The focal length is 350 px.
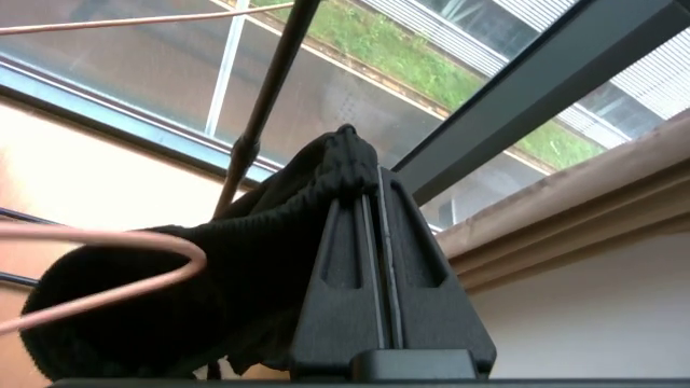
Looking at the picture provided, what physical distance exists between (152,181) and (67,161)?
0.773 feet

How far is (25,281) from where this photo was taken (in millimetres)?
872

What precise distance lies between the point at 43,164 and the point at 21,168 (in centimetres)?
5.1

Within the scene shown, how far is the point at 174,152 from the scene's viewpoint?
3.846 feet

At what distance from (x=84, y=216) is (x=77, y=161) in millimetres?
184

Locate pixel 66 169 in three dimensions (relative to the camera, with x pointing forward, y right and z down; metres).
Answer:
(1.030, -0.809, -0.071)

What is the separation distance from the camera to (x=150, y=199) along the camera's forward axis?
3.595 ft

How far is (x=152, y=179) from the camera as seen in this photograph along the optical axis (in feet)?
3.693

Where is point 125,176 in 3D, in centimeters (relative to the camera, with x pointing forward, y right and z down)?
(109.3, -67.0, -5.5)

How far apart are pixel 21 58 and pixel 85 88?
0.600ft

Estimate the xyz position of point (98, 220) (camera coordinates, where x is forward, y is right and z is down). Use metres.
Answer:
(1.010, -0.699, 0.078)

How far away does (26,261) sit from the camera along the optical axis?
2.940 ft

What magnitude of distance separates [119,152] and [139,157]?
0.060m

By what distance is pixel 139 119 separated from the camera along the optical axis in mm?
1161

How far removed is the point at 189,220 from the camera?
1.123 meters

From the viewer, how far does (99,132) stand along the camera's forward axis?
1.121 metres

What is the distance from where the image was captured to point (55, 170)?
1.018m

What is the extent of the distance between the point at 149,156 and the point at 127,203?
0.581 ft
